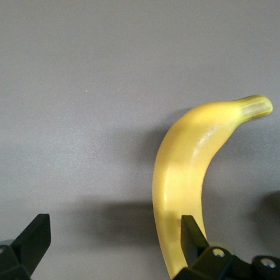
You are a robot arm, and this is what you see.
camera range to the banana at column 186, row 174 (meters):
0.16
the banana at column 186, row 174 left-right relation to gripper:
right
